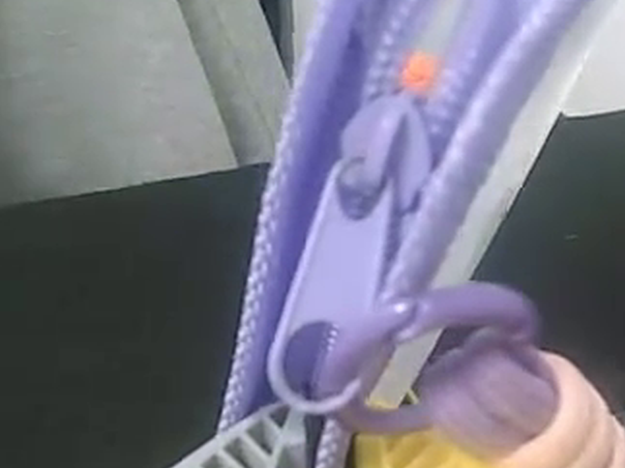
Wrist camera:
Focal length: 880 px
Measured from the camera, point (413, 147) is 10.3 cm away.
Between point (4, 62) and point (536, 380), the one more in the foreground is point (536, 380).
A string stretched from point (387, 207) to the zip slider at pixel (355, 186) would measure 0.5 cm.
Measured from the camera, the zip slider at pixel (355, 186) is 10.5 cm away.
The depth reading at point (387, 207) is 10.3 cm.
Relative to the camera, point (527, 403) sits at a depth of 10.5 cm.
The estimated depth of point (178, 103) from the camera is 51.3 cm.
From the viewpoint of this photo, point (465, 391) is 10.4 cm away.
